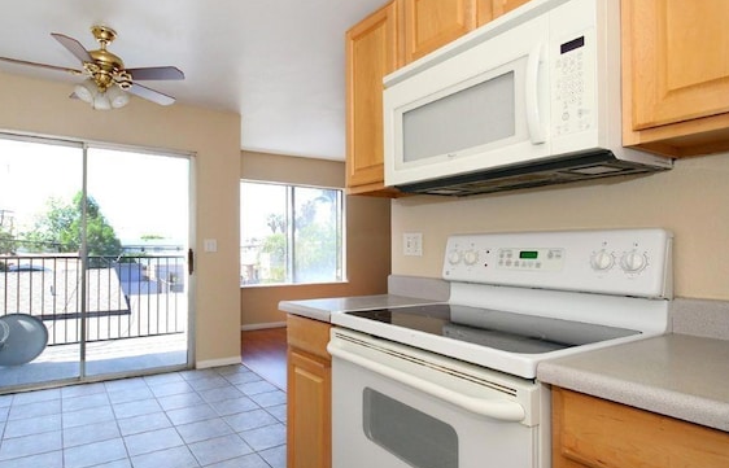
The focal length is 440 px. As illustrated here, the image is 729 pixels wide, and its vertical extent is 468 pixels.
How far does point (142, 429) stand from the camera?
2.49 metres

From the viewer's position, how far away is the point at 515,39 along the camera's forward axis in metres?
1.17

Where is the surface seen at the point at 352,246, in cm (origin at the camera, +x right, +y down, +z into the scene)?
(-19, 20, 649)

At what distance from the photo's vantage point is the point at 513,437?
87 cm

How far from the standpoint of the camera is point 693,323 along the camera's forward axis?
1.11 metres

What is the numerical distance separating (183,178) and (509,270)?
3.21 m

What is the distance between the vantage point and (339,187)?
6346 mm

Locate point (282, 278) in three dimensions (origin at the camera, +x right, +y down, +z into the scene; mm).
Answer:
(-1133, 607, 5938)

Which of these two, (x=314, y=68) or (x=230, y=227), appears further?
(x=230, y=227)

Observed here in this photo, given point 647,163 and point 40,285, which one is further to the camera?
point 40,285

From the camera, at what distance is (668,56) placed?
0.99m

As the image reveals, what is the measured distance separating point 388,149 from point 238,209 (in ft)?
8.97

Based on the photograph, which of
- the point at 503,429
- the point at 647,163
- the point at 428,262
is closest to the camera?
the point at 503,429

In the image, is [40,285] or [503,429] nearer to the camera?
[503,429]

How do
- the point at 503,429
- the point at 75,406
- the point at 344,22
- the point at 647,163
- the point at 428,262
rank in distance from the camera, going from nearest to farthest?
the point at 503,429 < the point at 647,163 < the point at 428,262 < the point at 344,22 < the point at 75,406

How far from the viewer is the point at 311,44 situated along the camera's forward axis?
2656mm

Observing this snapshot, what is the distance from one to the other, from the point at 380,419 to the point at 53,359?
10.8ft

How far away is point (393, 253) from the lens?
2.12 meters

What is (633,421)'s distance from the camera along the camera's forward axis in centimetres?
74

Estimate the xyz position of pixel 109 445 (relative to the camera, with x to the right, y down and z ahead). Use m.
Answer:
(-1.37, 1.14, 2.28)

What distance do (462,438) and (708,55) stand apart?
3.15 ft

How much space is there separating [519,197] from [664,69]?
0.66 metres

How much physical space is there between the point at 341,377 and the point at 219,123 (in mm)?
3214
